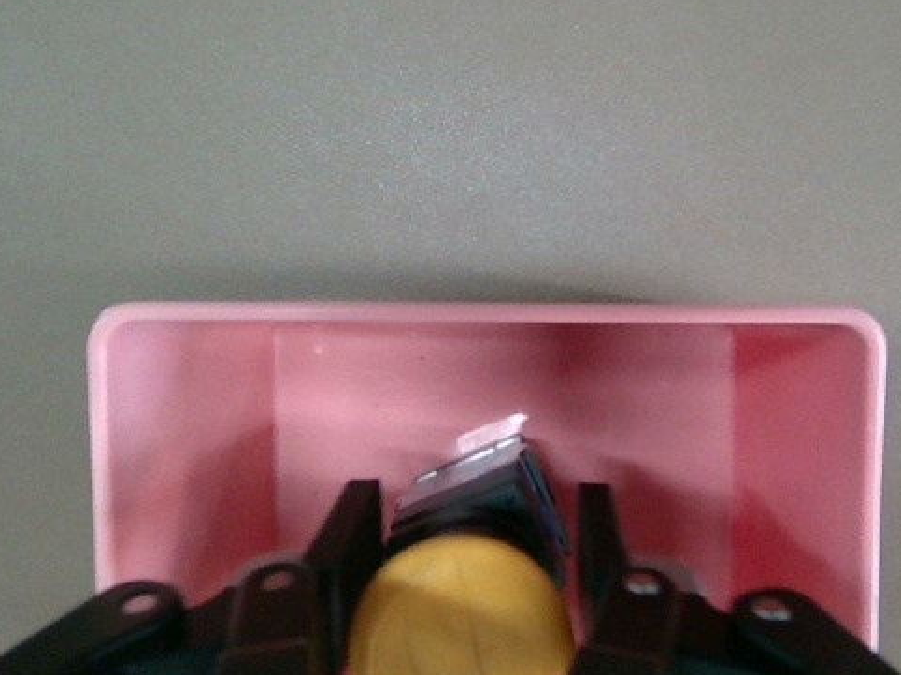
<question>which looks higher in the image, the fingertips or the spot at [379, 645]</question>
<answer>The fingertips are higher in the image.</answer>
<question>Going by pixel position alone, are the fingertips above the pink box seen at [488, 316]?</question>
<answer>No.</answer>
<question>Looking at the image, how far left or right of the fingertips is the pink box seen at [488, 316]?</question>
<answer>Roughly 0.1 inches to the right for the pink box seen at [488, 316].</answer>
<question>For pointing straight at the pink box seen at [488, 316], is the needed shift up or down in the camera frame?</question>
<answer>Looks like up.</answer>
